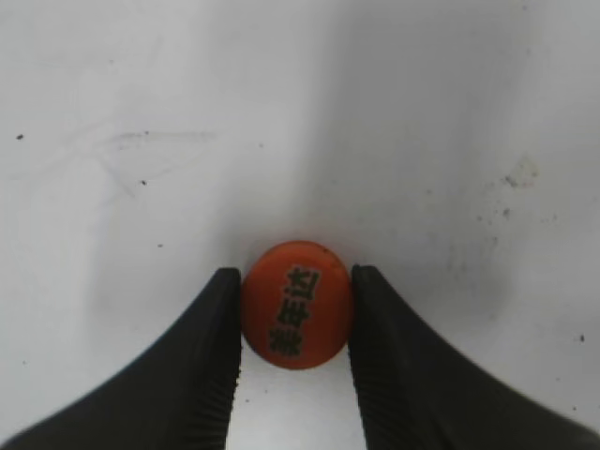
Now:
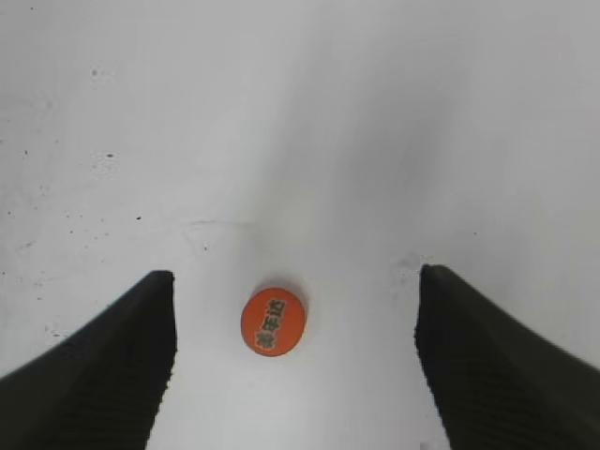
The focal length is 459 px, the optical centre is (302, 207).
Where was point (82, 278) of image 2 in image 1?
out of view
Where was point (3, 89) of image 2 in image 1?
out of view
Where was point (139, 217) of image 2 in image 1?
[26, 134]
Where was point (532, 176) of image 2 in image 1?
out of view
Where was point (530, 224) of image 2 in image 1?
out of view
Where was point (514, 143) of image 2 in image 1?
out of view
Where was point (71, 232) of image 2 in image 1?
out of view
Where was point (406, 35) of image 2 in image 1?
out of view
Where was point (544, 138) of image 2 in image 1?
out of view
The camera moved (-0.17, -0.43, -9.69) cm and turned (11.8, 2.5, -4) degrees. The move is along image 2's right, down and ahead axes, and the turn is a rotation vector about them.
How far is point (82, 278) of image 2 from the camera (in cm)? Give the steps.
Match in image 1: out of view, so can't triangulate
Estimated depth ≈ 22.1 cm
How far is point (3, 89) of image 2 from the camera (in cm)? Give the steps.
Match in image 1: out of view, so can't triangulate
Estimated depth ≈ 23.4 cm
